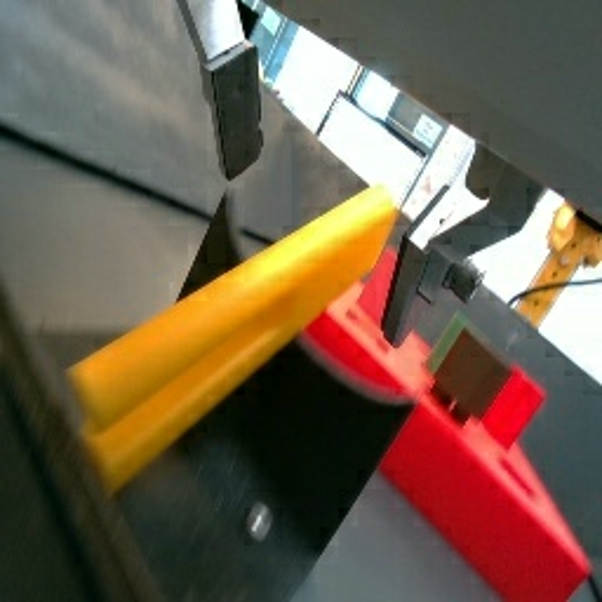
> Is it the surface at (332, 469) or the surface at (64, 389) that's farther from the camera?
the surface at (332, 469)
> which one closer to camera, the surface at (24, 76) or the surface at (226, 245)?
the surface at (226, 245)
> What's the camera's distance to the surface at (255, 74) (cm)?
15.0 cm
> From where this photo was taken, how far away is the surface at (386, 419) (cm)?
14.6 cm
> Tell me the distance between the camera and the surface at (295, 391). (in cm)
16.4 cm
